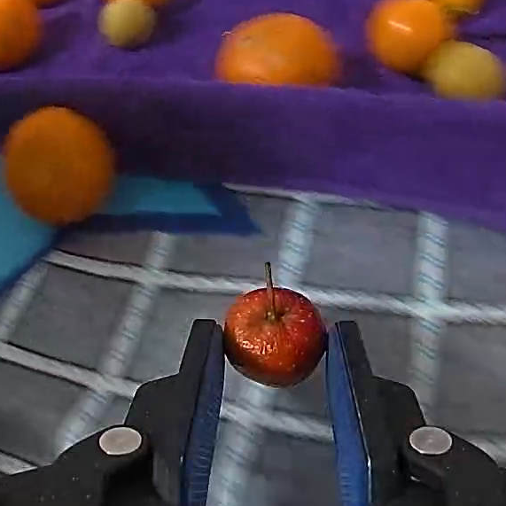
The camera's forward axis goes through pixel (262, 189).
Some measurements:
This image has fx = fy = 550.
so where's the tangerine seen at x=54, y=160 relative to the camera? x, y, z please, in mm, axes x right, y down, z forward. -71, -12, 168
